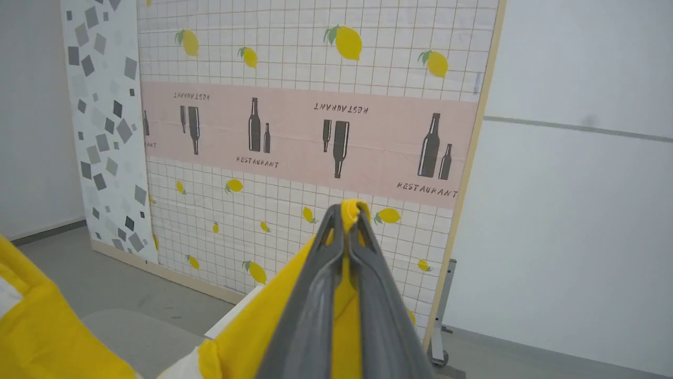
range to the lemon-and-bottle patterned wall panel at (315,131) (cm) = 83.3
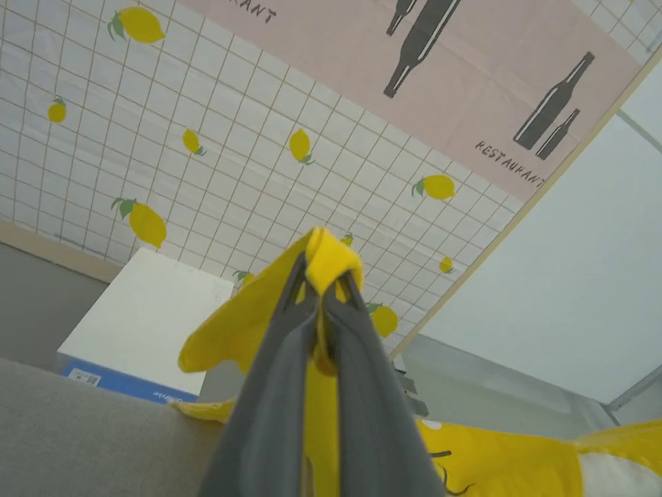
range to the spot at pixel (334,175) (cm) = 63.7
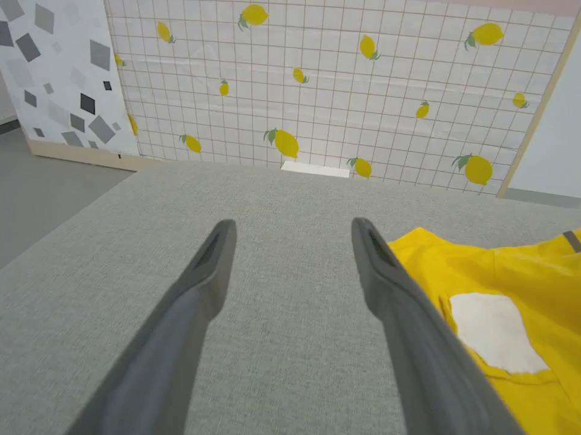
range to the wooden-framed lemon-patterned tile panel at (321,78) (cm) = 81.0
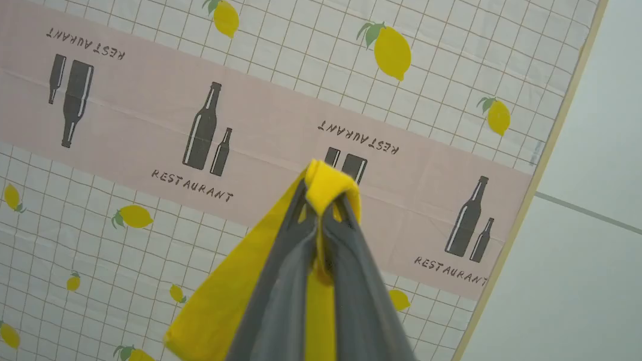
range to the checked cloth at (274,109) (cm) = 57.2
